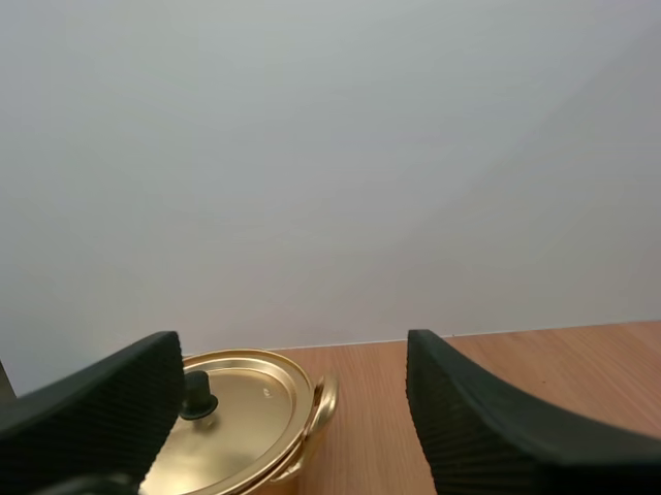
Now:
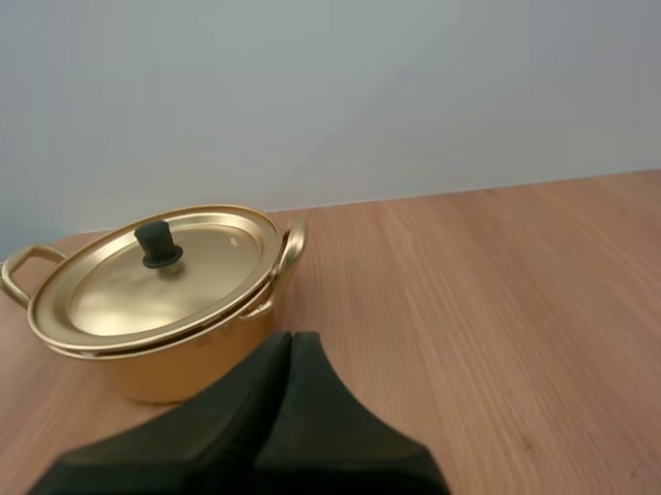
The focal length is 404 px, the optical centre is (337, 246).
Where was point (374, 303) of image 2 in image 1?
[402, 461]
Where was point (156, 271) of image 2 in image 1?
[192, 423]
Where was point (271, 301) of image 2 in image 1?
[300, 463]
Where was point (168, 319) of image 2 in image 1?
[202, 481]
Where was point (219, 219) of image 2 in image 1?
[253, 364]
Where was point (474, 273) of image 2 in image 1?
hidden
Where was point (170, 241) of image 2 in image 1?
[208, 392]
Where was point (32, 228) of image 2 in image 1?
[71, 353]
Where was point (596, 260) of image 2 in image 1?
[634, 423]
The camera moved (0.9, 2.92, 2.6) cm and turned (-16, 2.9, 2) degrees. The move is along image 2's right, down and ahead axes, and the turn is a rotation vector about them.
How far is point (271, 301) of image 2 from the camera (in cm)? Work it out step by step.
In image 1: (300, 463)
Lens distortion: small
With the camera's turn undone = (300, 463) rotated by (16, -2.9, -2) degrees = (289, 336)
Shift in y = 336 - 301 = 35 px
Pixels from centre = 336 - 246 = 90 px
Depth = (focal length * move down - pixels from centre * move ahead) / shift = (404 * 2.92 - 90 * 2.6) / 35 = (1179.68 - 234) / 35 = 945.68 / 35 = 27.0 cm
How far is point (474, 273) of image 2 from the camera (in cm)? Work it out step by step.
In image 1: hidden, so can't triangulate
Depth ≈ 35.6 cm
